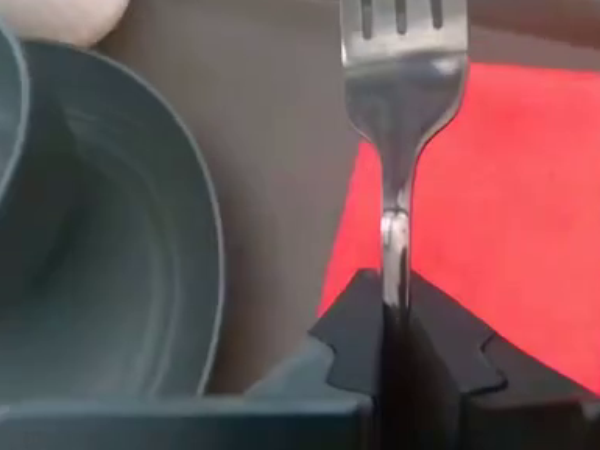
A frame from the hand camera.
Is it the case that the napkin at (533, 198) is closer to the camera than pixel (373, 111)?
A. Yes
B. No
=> B
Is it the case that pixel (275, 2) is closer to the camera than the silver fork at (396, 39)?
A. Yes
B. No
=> B
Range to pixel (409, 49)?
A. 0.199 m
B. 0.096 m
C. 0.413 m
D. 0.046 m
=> B
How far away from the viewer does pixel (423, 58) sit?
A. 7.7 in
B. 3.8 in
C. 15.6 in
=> B
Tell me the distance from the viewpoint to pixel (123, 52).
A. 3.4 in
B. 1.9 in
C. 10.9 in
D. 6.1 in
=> C
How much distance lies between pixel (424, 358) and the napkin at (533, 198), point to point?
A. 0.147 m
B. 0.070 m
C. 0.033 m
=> A
